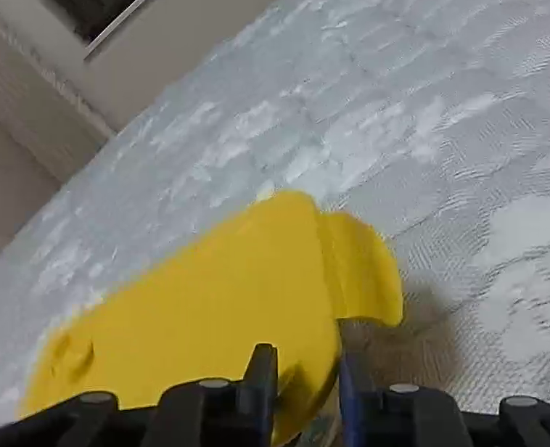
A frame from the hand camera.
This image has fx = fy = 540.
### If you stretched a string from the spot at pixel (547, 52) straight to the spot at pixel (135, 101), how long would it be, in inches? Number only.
81.1

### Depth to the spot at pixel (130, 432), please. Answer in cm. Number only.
8.8

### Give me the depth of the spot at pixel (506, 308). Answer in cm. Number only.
20.8

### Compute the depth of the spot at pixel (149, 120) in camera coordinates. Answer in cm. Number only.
113.3

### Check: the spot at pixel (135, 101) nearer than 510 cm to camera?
Yes.

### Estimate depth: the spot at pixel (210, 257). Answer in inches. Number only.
9.0

